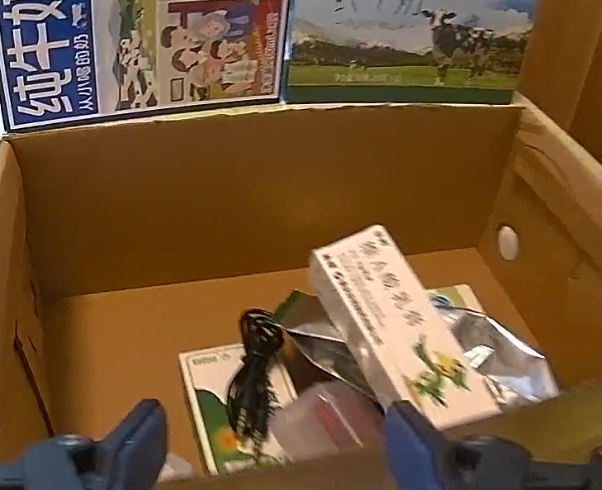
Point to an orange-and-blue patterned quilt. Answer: I can't see the orange-and-blue patterned quilt here.
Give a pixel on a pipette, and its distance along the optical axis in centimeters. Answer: I don't see any pipette in this image.
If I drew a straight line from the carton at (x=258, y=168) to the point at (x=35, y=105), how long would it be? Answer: About 28.4 cm.
